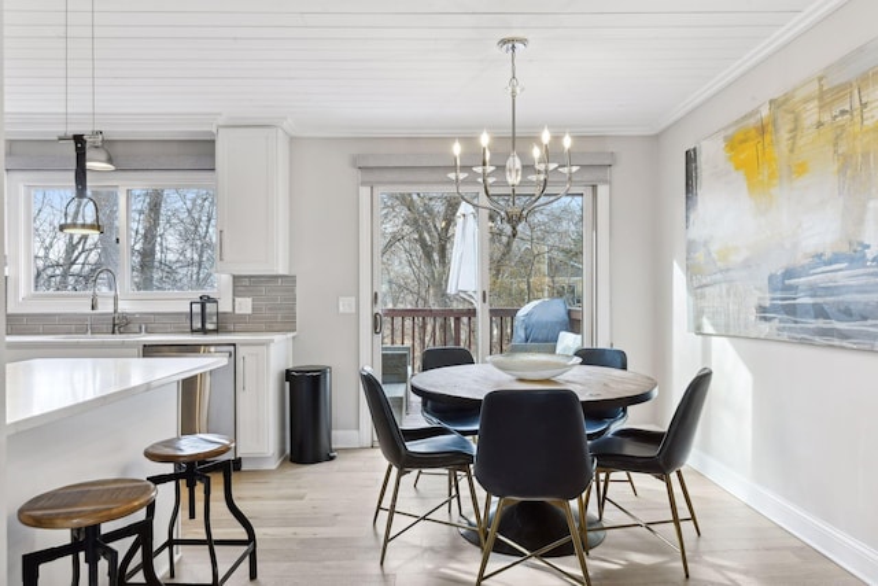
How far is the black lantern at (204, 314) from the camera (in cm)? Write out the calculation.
Edge pixels: (203, 294), (203, 333)
Physical size ≈ 28.4 cm
Size in pixels = 333 - 294 = 39 px
Focal length ≈ 590 px
Distance from the camera = focal length × physical size / size in pixels = 590 × 28.4 / 39 = 429.6 cm
